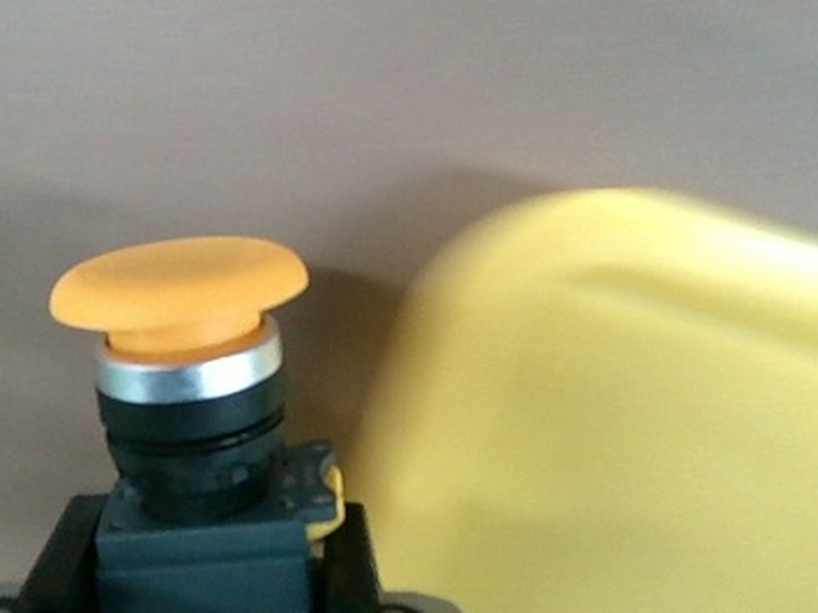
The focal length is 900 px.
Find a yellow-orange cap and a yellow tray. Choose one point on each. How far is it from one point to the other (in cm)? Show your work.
Yellow-orange cap: at (180, 300), depth ≈ 13.1 cm
Yellow tray: at (683, 432), depth ≈ 20.4 cm
Difference across the image ≈ 11.3 cm
Depth difference = 20.4 - 13.1 = 7.3 cm
Total distance = sqrt(difference across the image^2 + depth difference^2) = sqrt(11.3^2 + 7.3^2) = 13.5 cm
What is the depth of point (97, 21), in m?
0.19
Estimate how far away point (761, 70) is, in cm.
19.2
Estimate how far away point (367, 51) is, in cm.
18.8
